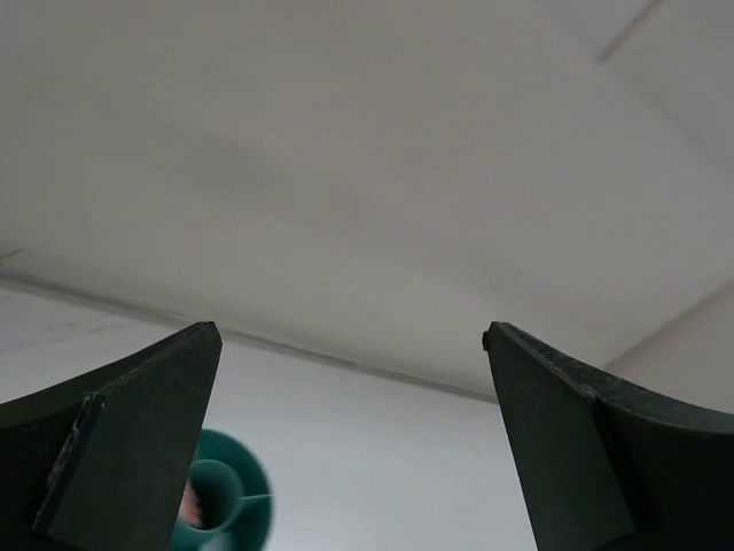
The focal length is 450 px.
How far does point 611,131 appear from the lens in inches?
21.28

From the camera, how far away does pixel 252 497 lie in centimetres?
44.0

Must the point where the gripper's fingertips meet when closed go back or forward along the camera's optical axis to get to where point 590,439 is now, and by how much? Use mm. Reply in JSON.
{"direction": "back", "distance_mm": 68}

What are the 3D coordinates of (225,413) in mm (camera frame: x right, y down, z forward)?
(-194, 176, 597)

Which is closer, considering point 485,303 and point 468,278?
point 468,278

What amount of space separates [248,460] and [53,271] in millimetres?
353

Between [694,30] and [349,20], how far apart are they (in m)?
0.365

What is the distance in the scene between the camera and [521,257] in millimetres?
679

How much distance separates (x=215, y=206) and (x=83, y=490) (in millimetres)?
488

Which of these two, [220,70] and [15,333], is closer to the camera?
[220,70]

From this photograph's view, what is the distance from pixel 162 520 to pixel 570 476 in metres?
0.095

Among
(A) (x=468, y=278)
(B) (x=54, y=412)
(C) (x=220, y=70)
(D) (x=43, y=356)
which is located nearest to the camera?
(B) (x=54, y=412)

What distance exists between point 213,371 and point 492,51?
437mm

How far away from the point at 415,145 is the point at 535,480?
0.455m

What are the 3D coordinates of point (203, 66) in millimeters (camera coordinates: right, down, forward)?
(-157, -203, 419)

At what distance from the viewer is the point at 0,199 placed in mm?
484

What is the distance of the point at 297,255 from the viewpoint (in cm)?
60.8

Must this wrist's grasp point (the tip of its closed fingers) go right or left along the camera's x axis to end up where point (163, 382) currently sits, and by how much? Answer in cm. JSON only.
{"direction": "left", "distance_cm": 4.5}

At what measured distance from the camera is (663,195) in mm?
631

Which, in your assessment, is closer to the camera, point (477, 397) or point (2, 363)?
point (2, 363)

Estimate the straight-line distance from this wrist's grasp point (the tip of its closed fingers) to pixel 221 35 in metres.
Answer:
0.372

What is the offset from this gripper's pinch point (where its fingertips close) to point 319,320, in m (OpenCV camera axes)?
(-0.075, 0.045, 0.563)

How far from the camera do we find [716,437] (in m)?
0.052

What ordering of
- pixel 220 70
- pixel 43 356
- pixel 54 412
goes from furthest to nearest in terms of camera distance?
pixel 43 356 → pixel 220 70 → pixel 54 412

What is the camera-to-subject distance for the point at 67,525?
0.076 m

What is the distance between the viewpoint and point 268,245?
0.587 m

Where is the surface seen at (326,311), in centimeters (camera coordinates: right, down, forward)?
(-6.9, 4.6, 70.2)
